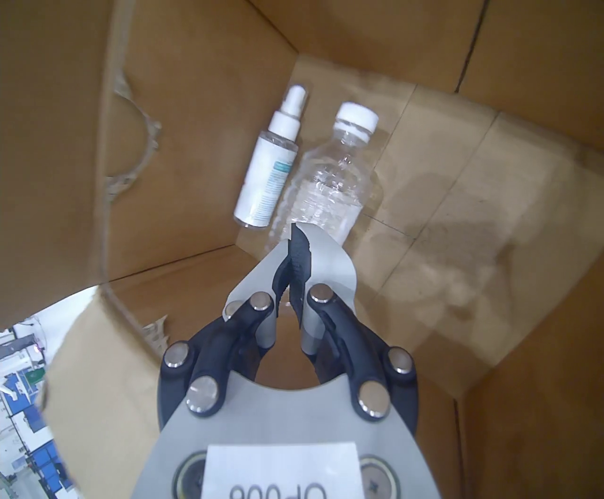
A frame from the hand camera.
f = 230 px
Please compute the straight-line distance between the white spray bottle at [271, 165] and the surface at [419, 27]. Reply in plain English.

They're about 14.1 centimetres apart.

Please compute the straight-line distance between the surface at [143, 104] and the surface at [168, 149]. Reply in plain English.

They're about 3.3 centimetres apart.

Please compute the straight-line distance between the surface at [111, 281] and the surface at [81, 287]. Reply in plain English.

They're about 2.0 centimetres apart.

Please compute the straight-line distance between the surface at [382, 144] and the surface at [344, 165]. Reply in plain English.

They're about 4.0 centimetres apart.

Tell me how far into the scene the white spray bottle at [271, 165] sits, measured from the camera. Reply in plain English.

21.0 centimetres or so.

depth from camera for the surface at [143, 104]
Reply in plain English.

Approximately 13.2 centimetres.

